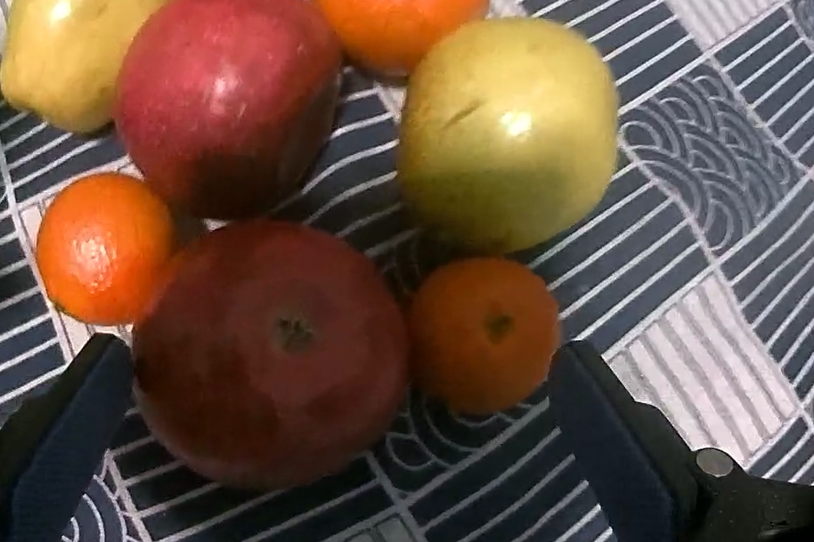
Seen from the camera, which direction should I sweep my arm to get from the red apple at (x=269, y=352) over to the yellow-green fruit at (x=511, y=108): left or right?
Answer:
Right
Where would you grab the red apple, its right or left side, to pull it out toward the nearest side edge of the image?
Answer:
Left
